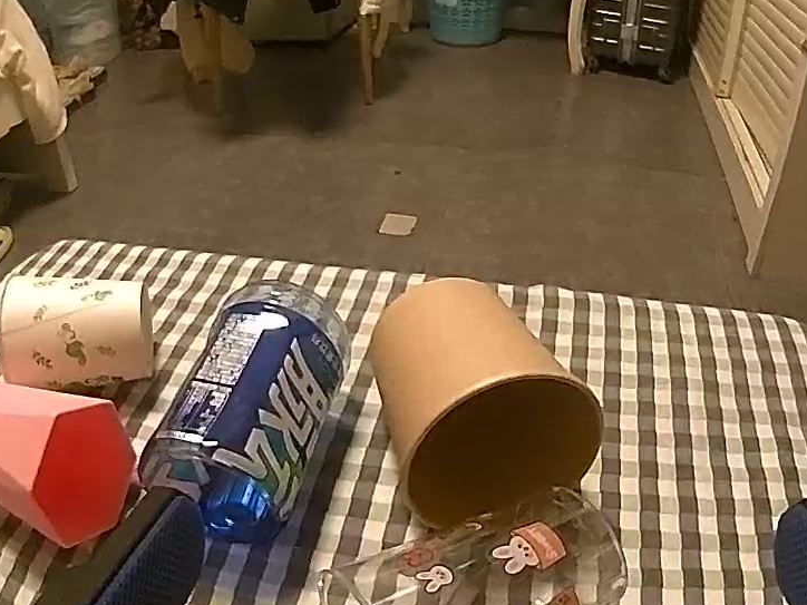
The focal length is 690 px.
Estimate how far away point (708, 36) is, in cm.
203.6
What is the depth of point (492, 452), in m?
0.303
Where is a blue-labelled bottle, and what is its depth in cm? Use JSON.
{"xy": [235, 442], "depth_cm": 24.1}
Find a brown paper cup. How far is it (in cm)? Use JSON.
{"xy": [521, 447], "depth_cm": 30.0}
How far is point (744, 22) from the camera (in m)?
1.696
